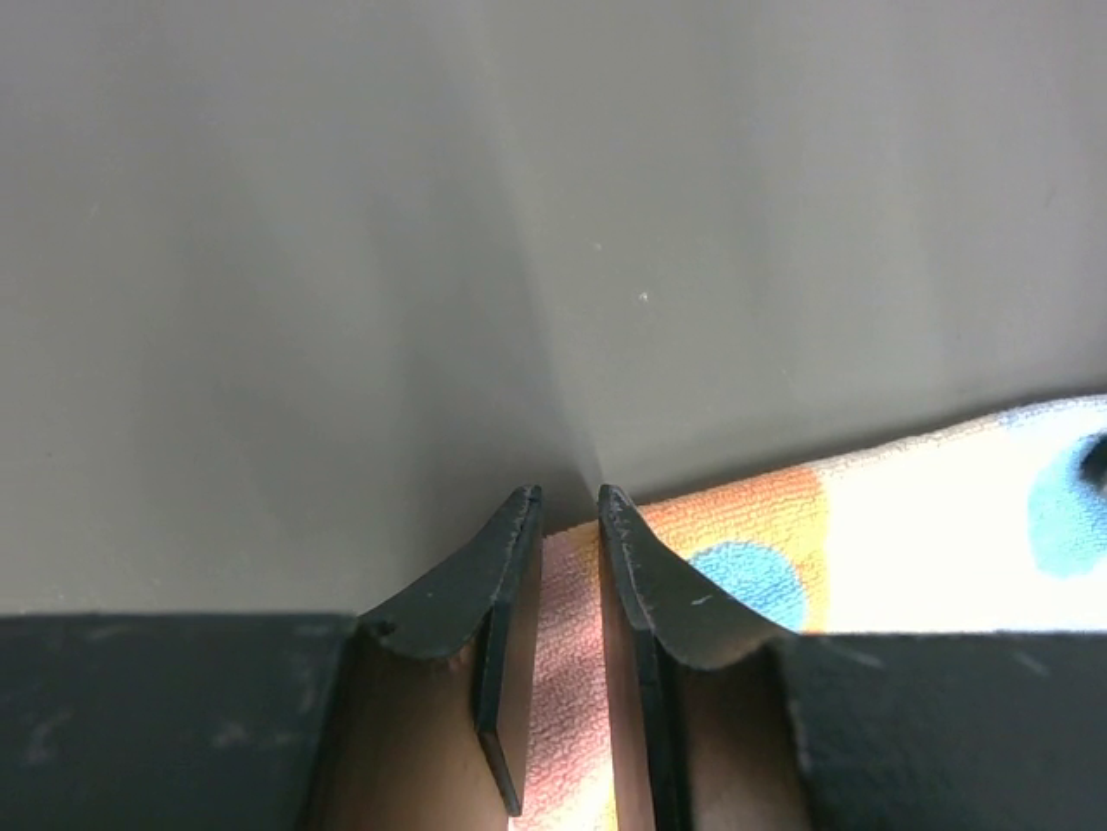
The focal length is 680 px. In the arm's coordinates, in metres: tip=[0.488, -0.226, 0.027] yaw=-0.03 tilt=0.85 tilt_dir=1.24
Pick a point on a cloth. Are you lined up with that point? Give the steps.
Cloth: at (900, 520)
Spot straight below the gripper: (560, 500)
Gap right in the picture ~ 0.095 m
Gap up in the picture ~ -0.012 m
Picture right, in the arm's axes = (cos(yaw), sin(yaw)) = (cos(-0.03), sin(-0.03)) = (1.000, -0.030)
Picture up, in the arm's axes = (-sin(yaw), cos(yaw)) = (0.030, 1.000)
Move = gap right * picture right + gap up * picture up = 0.095 * (1.000, -0.030) + (-0.012) * (0.030, 1.000) = (0.095, -0.015) m
Target = tip + move = (0.488, -0.226) + (0.095, -0.015) = (0.583, -0.241) m
Length of the move = sqrt(0.095**2 + (-0.015)**2) = 0.096 m
Lined up (within 0.02 m)? 0.096 >= 0.02, so no
